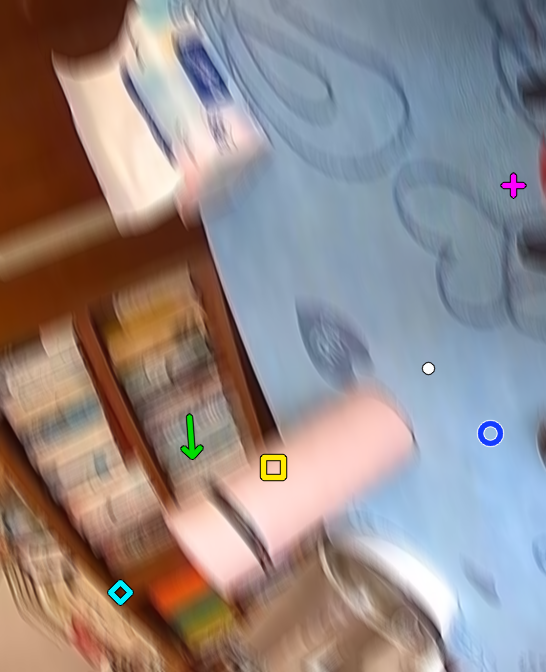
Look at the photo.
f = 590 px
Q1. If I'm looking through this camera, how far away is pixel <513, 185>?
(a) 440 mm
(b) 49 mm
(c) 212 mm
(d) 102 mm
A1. (c)

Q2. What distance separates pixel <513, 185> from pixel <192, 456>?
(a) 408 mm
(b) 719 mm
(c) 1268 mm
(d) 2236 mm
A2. (c)

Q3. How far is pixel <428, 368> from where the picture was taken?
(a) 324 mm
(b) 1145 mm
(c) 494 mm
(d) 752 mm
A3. (a)

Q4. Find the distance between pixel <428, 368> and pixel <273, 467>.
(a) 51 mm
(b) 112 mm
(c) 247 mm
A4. (b)

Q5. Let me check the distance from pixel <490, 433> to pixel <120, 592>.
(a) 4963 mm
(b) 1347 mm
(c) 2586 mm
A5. (b)

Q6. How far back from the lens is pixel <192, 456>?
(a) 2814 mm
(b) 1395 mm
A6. (b)

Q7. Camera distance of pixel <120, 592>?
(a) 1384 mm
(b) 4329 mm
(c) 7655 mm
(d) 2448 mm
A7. (a)

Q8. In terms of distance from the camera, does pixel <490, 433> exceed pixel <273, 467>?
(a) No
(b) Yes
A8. (a)

